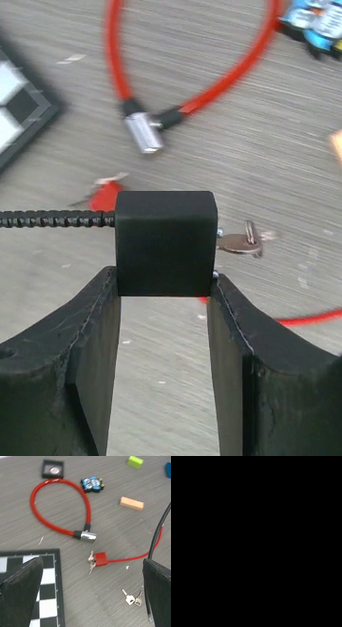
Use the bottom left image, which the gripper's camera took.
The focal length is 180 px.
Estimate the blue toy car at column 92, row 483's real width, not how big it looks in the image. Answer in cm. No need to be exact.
8
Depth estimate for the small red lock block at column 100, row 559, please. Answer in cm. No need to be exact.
46
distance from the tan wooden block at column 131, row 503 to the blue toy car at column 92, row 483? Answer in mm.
142
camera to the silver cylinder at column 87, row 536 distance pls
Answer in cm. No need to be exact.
48
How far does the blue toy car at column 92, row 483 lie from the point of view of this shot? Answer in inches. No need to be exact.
23
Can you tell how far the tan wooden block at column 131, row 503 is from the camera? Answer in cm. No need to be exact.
57
